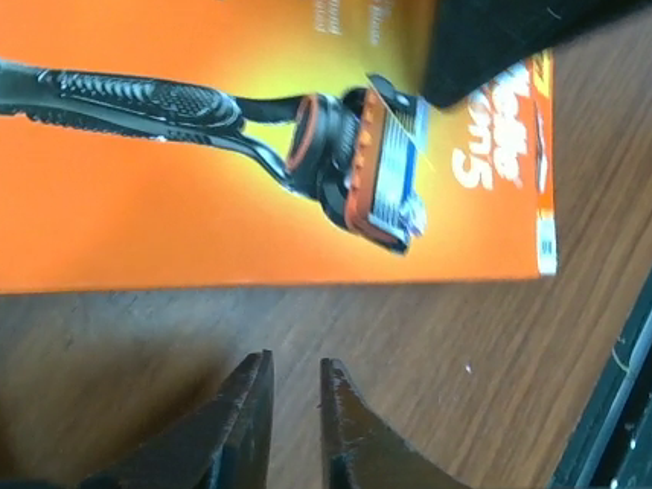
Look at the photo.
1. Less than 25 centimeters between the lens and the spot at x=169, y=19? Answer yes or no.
yes
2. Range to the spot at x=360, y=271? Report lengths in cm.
17.4 centimeters.
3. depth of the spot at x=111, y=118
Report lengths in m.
Around 0.139 meters.
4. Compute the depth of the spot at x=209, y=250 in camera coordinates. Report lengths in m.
The spot at x=209, y=250 sits about 0.150 meters away.
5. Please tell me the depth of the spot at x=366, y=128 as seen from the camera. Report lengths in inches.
Looks like 7.0 inches.
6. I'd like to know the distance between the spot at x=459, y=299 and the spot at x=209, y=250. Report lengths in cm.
~11.2 centimeters
